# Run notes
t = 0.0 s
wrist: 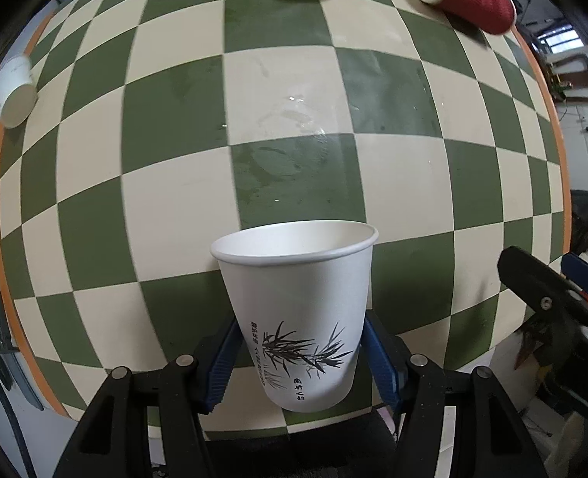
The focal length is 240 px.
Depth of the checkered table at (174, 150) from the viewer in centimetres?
13.3 cm.

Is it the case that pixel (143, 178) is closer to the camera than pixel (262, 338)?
No.

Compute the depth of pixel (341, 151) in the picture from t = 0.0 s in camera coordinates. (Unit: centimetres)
14.6 cm.

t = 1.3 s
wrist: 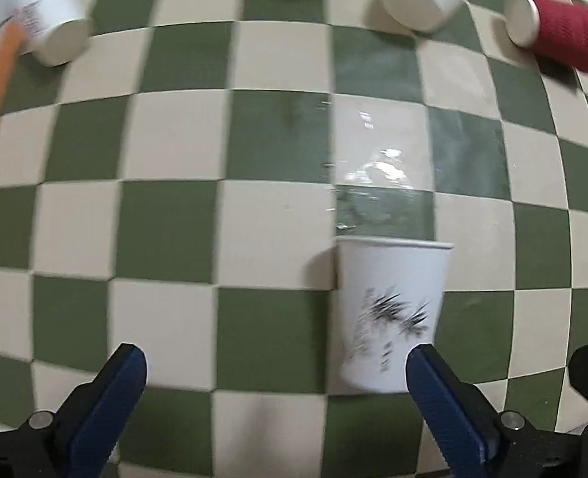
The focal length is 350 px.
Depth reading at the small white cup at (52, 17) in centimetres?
21.2 cm.

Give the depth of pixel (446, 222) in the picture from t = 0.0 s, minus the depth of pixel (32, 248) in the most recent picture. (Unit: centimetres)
-7.7 cm.

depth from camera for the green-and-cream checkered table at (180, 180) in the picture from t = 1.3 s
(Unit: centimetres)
25.3 cm.

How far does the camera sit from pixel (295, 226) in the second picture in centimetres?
25.4 cm.

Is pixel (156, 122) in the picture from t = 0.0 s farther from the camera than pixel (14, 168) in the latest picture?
No.

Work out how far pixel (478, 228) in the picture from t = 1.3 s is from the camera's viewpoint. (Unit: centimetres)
26.1 cm.

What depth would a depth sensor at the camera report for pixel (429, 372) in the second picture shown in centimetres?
9.8 cm.

